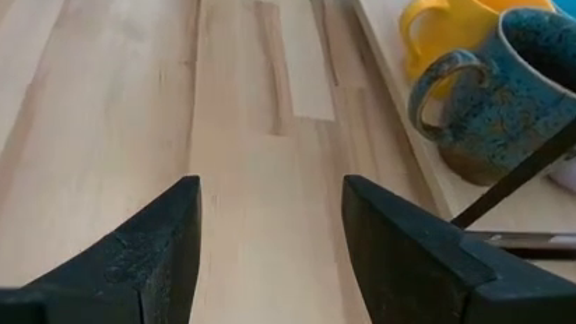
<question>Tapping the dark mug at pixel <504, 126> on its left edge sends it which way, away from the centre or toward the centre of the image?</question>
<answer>Away from the centre.</answer>
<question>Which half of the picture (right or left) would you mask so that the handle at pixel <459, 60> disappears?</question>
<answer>Right.</answer>
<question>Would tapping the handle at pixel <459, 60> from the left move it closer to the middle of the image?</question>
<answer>No.</answer>
